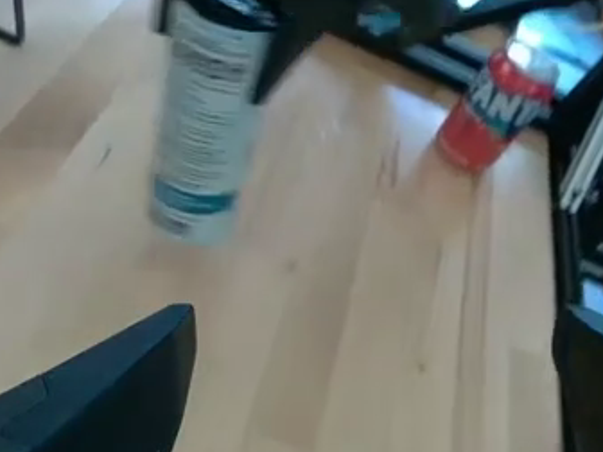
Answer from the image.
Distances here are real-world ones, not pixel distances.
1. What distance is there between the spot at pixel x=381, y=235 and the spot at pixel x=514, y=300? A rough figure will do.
I get 13 centimeters.
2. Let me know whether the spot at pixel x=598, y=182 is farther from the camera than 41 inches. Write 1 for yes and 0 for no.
0
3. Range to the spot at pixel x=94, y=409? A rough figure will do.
About 7 centimeters.
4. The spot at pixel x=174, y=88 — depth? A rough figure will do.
Around 31 centimeters.
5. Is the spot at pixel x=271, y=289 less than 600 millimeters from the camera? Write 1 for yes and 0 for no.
1
